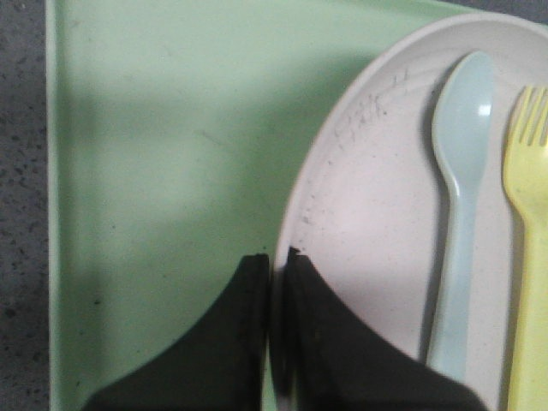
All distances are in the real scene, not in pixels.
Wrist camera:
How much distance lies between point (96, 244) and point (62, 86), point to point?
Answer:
Approx. 2.4 in.
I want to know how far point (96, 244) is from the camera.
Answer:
Approx. 6.2 in.
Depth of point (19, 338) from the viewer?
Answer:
Approx. 5.6 in.
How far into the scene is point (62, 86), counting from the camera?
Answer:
Approx. 6.3 in.
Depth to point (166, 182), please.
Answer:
Approx. 6.9 in.
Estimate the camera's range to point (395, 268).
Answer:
Approx. 6.6 in.
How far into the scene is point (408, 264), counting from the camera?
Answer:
Approx. 6.8 in.
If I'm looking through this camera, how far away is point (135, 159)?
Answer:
Approx. 6.7 in.
